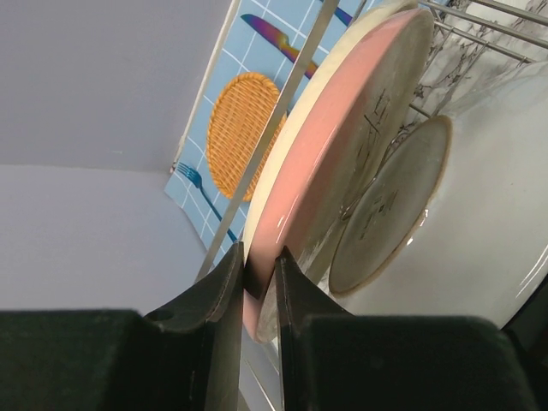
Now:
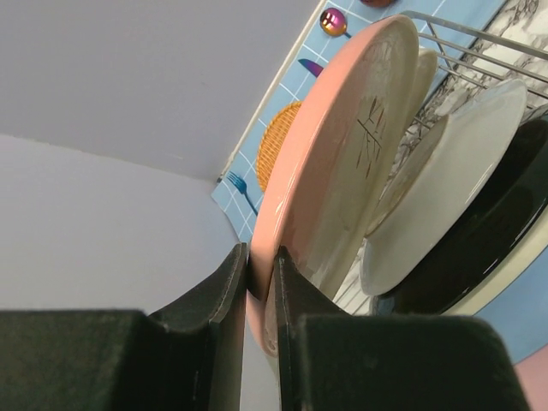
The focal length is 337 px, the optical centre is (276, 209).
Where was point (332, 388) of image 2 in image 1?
on the gripper
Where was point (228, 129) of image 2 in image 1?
[171, 111]
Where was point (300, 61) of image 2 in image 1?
[243, 17]
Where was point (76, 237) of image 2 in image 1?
out of view
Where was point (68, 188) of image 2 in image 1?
out of view
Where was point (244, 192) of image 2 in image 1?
[199, 185]
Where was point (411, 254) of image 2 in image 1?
hidden
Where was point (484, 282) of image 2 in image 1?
out of view
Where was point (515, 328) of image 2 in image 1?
out of view
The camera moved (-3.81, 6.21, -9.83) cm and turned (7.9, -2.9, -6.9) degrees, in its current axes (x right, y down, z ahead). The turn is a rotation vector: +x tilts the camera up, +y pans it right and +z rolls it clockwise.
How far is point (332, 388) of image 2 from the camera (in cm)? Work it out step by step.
In image 1: it moves with the camera, so can't triangulate
Depth ≈ 2.9 cm
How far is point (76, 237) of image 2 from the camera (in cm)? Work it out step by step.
In image 1: out of view, so can't triangulate
Depth ≈ 48.2 cm
